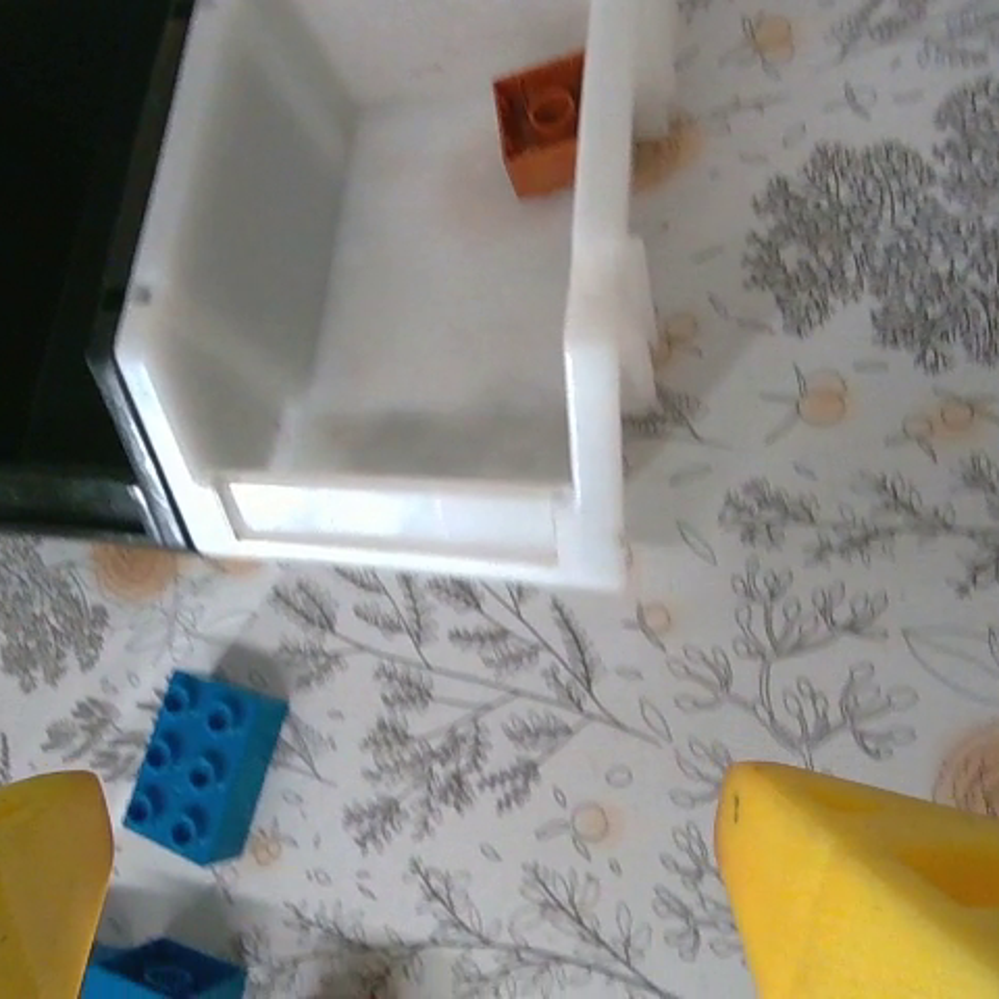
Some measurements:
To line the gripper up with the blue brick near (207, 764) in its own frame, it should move 5.5 centimeters left and 9.1 centimeters down.
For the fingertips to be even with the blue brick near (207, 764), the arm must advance 10.4 centimeters.
